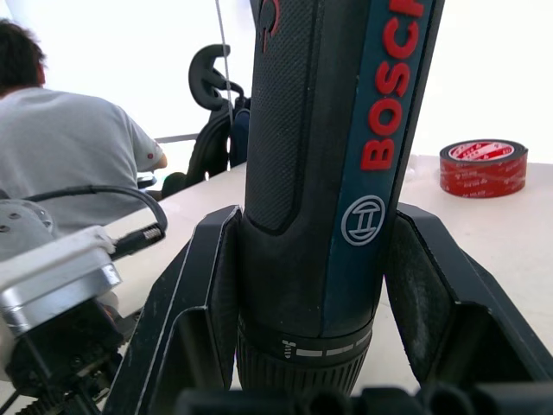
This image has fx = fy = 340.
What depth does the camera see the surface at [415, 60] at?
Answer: Around 6.1 cm.
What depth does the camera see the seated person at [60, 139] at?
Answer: Around 84.5 cm.
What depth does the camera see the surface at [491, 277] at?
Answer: Around 6.2 cm.
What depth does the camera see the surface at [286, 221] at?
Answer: Around 7.0 cm.
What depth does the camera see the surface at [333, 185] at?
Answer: Around 6.4 cm.
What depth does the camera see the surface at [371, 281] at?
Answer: Around 7.7 cm.
